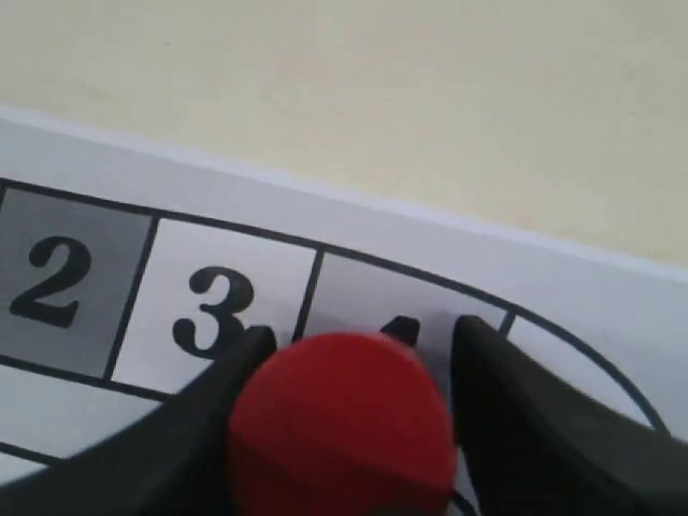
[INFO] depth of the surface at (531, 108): 14cm
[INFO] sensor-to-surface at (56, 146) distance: 15cm
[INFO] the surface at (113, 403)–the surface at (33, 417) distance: 2cm
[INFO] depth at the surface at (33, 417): 14cm
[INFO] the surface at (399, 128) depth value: 14cm
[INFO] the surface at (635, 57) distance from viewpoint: 14cm
